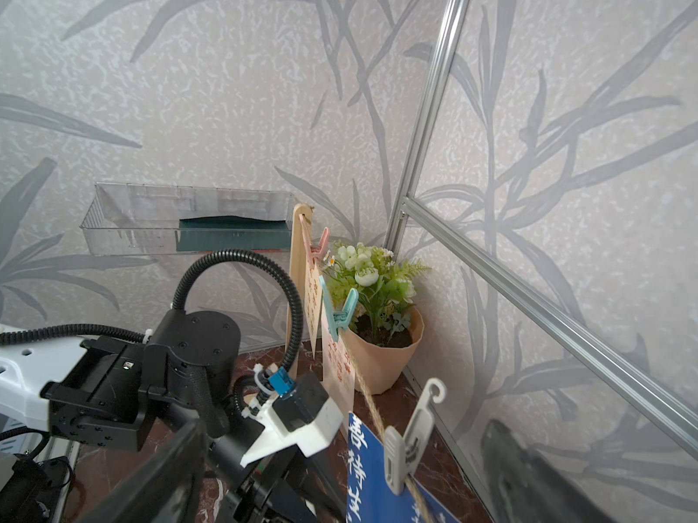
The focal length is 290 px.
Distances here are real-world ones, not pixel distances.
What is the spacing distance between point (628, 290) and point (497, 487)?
0.451 metres

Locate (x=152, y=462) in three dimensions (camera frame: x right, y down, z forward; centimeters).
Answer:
(-4.9, 4.7, 7.1)

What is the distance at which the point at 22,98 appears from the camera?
0.421 metres

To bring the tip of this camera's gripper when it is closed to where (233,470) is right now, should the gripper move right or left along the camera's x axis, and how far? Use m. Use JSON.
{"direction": "left", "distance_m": 0.095}

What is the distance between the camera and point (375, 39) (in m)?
0.571

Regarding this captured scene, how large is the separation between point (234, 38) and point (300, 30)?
11.4cm

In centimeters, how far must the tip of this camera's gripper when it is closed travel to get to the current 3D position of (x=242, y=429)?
20.7

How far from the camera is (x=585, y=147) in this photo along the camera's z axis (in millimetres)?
424

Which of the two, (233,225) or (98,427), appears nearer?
(98,427)

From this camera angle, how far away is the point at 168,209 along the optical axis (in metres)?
0.573

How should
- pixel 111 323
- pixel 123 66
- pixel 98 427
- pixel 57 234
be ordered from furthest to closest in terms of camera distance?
pixel 111 323 → pixel 57 234 → pixel 123 66 → pixel 98 427

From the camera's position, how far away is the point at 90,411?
23.4cm

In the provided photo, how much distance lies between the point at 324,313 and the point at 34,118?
528mm

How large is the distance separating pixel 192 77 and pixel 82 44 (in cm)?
14.2

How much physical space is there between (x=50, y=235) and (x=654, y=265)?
36.75 inches

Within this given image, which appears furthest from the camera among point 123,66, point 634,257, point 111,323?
point 111,323

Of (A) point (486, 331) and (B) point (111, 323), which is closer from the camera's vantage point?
(A) point (486, 331)

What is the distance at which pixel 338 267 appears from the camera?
2.097ft

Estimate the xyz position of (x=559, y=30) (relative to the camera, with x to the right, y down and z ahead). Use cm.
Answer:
(30.9, -31.7, 44.0)

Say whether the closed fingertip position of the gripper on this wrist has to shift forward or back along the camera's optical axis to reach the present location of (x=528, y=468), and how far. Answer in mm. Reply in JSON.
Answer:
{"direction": "back", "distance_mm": 22}

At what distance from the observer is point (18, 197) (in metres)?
0.477

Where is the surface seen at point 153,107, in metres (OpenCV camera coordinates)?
(-0.329, -0.241, 0.488)

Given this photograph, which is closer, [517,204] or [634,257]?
[634,257]

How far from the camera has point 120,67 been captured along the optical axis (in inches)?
17.59

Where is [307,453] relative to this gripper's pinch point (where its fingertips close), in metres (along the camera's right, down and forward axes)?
(-0.030, 0.082, 0.122)

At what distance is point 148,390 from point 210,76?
18.69 inches

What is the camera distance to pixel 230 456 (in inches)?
9.70
